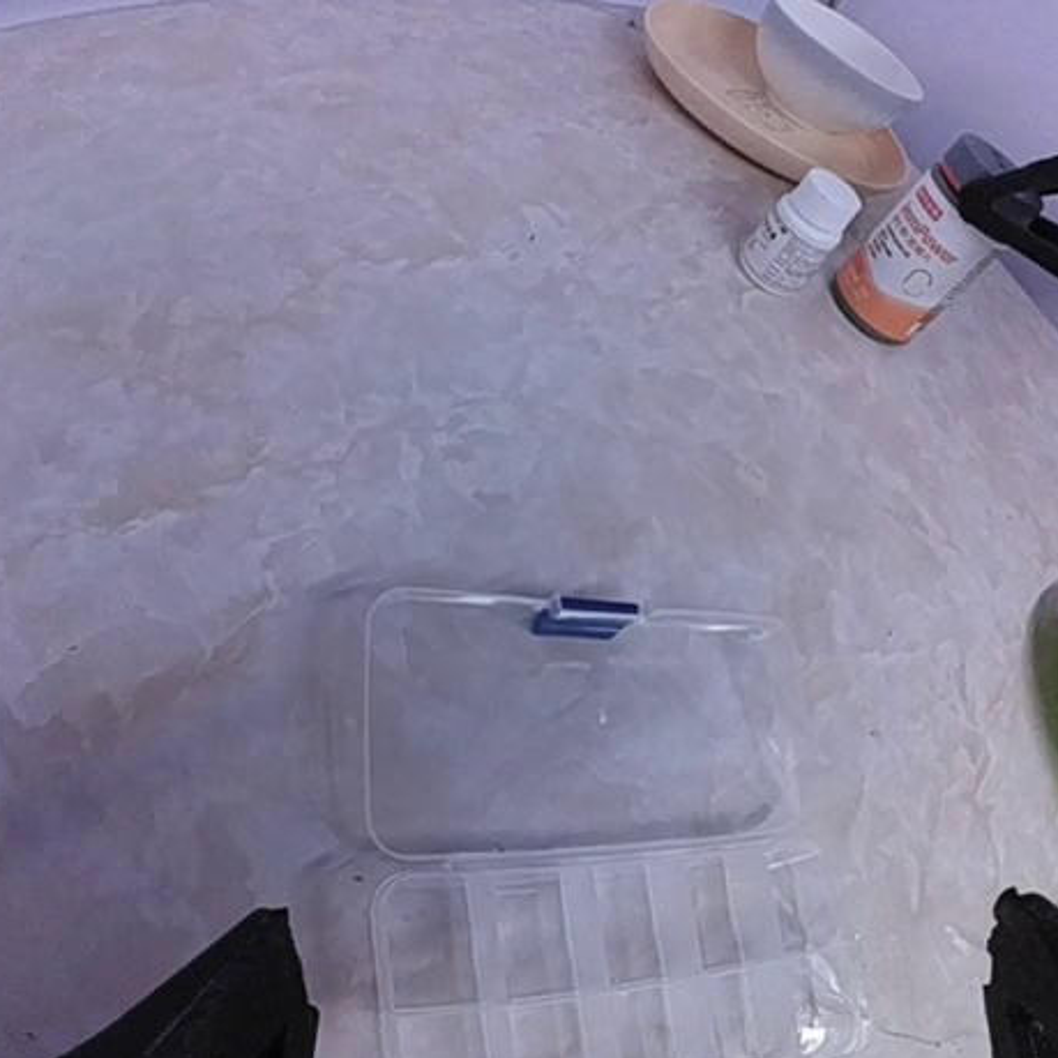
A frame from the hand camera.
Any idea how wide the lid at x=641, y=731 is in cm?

6.5

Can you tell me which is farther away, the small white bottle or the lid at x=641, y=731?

small white bottle

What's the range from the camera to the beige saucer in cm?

47.0

